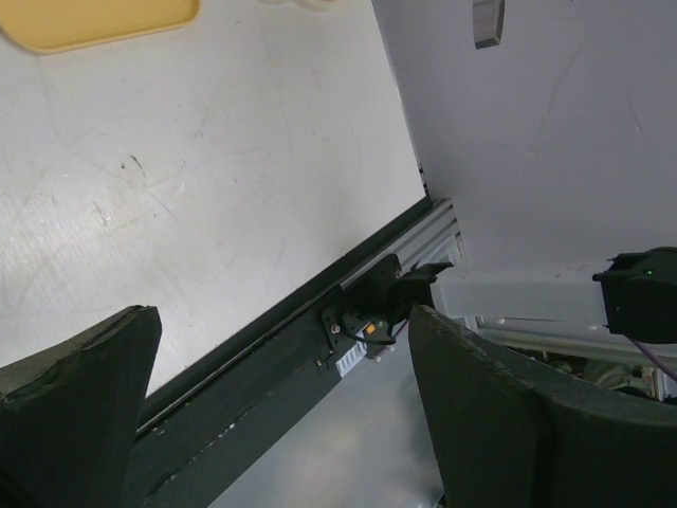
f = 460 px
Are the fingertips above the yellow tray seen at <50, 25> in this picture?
No.
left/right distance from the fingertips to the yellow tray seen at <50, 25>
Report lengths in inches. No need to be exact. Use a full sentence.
Measured left/right from the fingertips, the yellow tray seen at <50, 25> sits 9in left.
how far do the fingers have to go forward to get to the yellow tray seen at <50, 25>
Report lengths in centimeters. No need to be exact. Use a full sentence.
Along the gripper's pointing direction, the yellow tray seen at <50, 25> lies ahead of the fingertips by 36cm.
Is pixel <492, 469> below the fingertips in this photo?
Yes.
